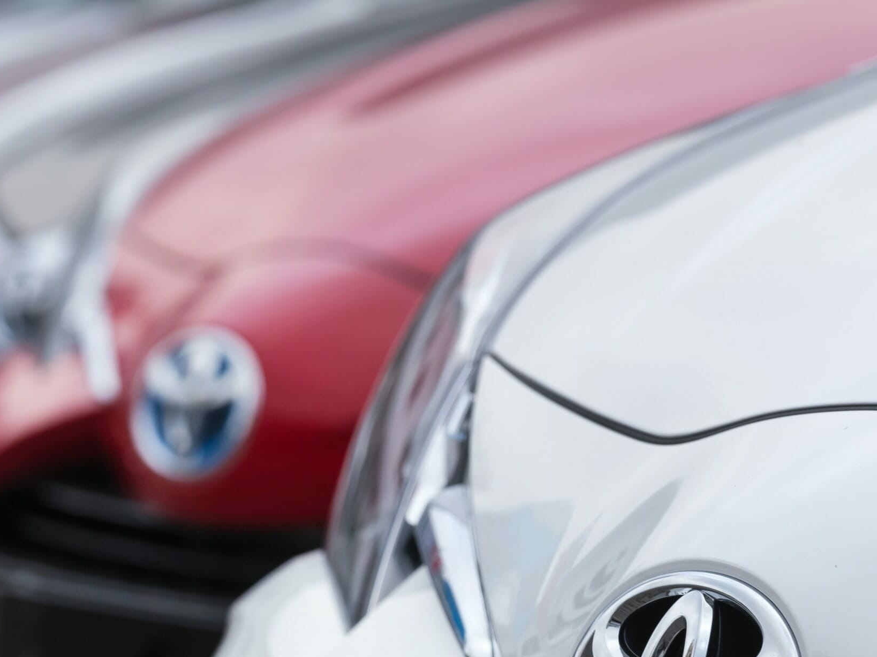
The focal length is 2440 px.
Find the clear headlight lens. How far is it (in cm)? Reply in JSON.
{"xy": [434, 430], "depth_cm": 122.1}
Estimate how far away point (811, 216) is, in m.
1.162
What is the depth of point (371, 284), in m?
1.593
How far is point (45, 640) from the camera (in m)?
1.660
